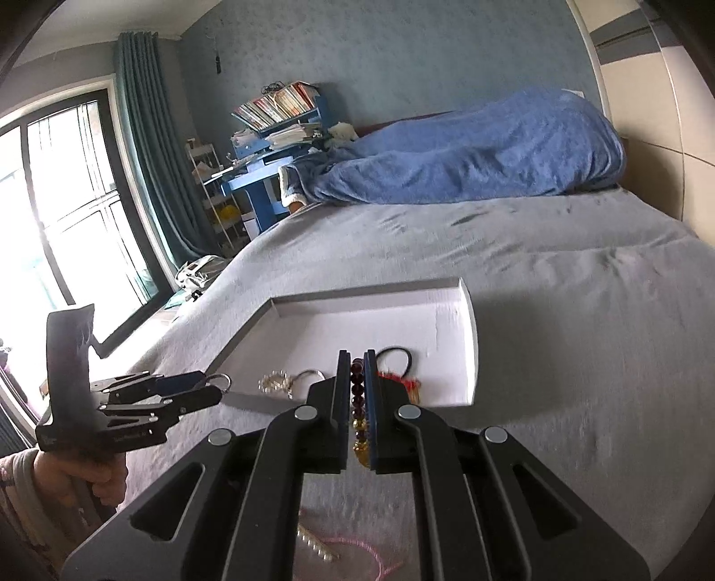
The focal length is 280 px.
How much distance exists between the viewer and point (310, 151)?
131.0 centimetres

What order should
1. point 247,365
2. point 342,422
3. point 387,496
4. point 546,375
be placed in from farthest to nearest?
point 247,365
point 546,375
point 387,496
point 342,422

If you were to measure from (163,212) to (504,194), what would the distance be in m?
2.082

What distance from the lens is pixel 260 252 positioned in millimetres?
746

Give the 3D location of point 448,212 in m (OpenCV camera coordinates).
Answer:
(0.257, -0.219, 0.694)

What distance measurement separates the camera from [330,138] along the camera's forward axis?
1571 mm

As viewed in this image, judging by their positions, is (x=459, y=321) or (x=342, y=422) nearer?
(x=342, y=422)

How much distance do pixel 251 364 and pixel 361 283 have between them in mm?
228

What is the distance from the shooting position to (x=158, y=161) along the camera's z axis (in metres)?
1.478

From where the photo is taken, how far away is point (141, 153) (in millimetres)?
1341

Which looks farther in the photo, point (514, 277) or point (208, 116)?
point (208, 116)

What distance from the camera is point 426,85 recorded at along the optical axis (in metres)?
1.300

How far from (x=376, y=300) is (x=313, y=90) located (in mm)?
1748

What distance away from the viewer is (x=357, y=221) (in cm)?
82.6

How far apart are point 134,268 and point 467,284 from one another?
7.407 feet

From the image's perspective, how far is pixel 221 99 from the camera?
65.76 inches

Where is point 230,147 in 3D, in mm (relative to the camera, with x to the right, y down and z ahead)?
(-1043, -1232, 1912)
